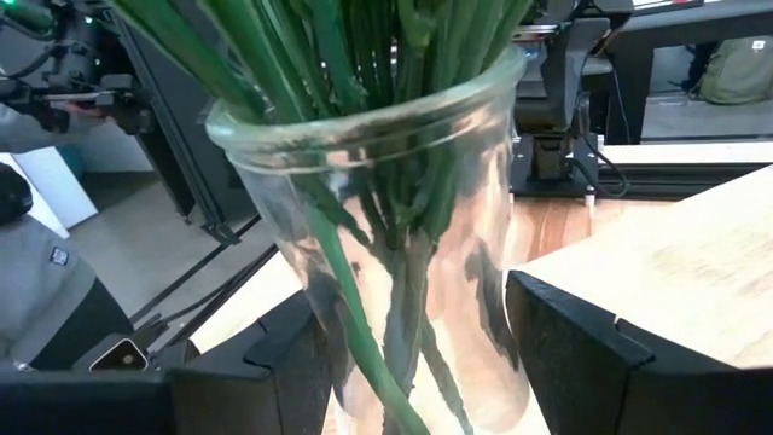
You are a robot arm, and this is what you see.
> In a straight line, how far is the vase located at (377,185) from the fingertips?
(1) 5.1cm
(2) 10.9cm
1
